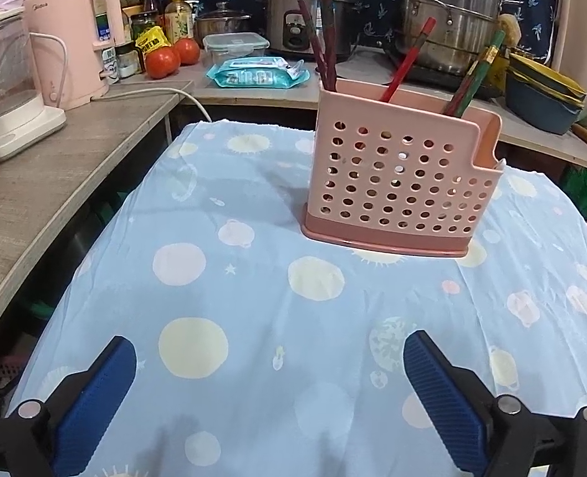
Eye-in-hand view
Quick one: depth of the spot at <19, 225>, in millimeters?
258
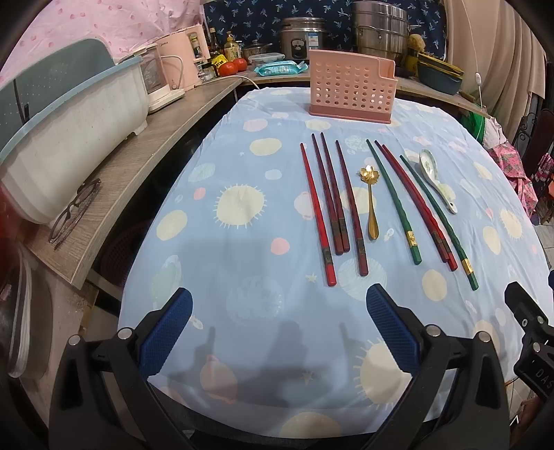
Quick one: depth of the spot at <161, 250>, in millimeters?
229
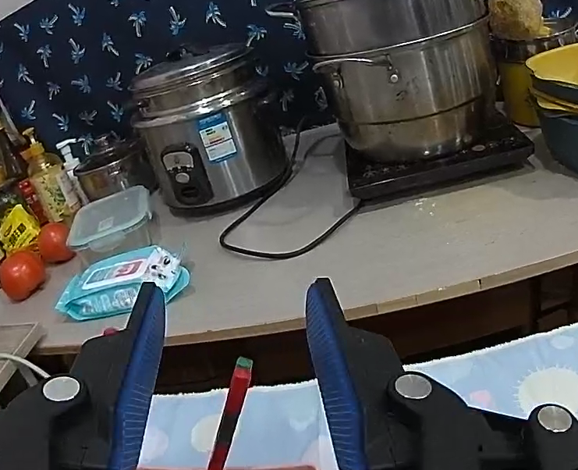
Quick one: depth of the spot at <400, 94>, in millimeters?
616
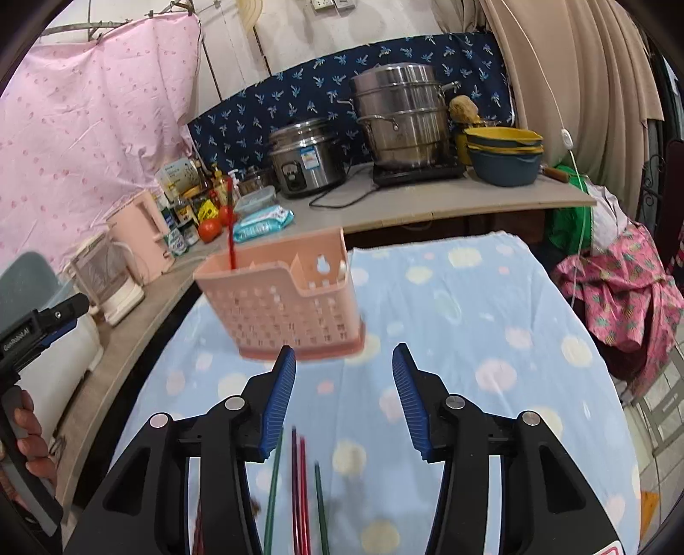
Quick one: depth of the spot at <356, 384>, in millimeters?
291
